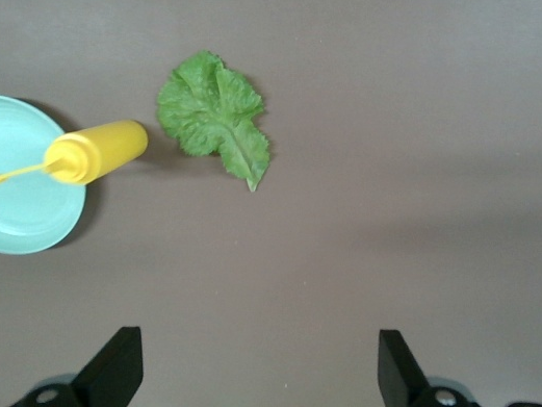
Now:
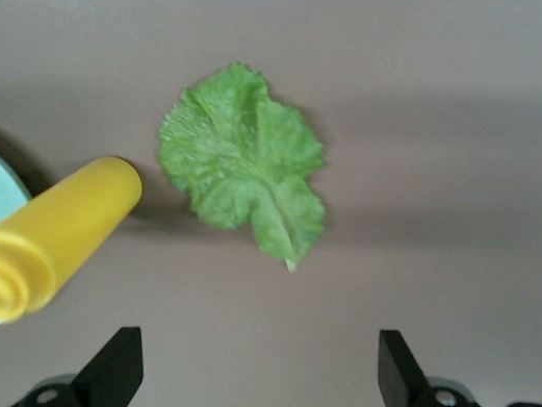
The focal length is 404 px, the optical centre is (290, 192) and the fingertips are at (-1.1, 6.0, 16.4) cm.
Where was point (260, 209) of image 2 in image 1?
[225, 143]
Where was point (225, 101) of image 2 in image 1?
[196, 73]
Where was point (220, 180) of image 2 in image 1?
[197, 127]
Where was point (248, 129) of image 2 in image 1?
[213, 92]
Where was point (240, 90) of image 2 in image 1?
[206, 66]
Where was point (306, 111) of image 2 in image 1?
[249, 77]
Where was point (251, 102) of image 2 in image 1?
[213, 74]
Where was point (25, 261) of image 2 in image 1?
[87, 149]
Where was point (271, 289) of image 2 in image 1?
[240, 208]
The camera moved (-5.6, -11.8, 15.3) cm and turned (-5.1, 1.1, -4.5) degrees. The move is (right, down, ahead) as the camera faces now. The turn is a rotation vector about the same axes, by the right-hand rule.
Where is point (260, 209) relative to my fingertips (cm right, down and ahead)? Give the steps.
Match in image 1: (225, 143)
Lens distortion: small
With the camera's turn undone = (225, 143) rotated by (5.1, -1.1, 4.5) degrees = (222, 100)
Shift in y = 100 − 209 = -109 px
Pixels from centre = 100 − 192 = -92 px
Depth = (focal length × move down − pixels from centre × move ahead) ÷ shift = (404 × (-11.8) − (-92) × 15.3) ÷ (-109) = (-4767.2 − (-1407.6)) ÷ (-109) = -3359.6 ÷ (-109) = 30.8 cm
Right of the camera = (x − centre x) × depth ÷ focal length = (260 − 290) × 30.8 ÷ 404 = -2.3 cm
Down from the camera = (y − centre y) × depth ÷ focal length = (209 − 192) × 30.8 ÷ 404 = 1.3 cm
Offset = (right, down, depth) − fingertips = (-2.3, 1.3, 30.8) − (-1.1, 6.0, 16.4) = (-1.2, -4.7, 14.4) cm
Is that point where the fingertips would close? no
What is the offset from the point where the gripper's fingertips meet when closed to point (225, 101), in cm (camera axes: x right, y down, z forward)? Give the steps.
Match in image 1: (196, 73)
Lens distortion: small
With the camera's turn undone = (196, 73) rotated by (5.1, -1.1, 4.5) degrees = (196, 24)
Shift in y = 24 − 101 = -77 px
Pixels from centre = 24 − 192 = -168 px
Depth = (focal length × move down − pixels from centre × move ahead) ÷ shift = (404 × (-11.8) − (-168) × 15.3) ÷ (-77) = (-4767.2 − (-2570.4)) ÷ (-77) = -2196.8 ÷ (-77) = 28.5 cm
Right of the camera = (x − centre x) × depth ÷ focal length = (225 − 290) × 28.5 ÷ 404 = -4.6 cm
Down from the camera = (y − centre y) × depth ÷ focal length = (101 − 192) × 28.5 ÷ 404 = -6.4 cm
Offset = (right, down, depth) − fingertips = (-4.6, -6.4, 28.5) − (-1.1, 6.0, 16.4) = (-3.5, -12.4, 12.1) cm
Is that point where the fingertips would close? no
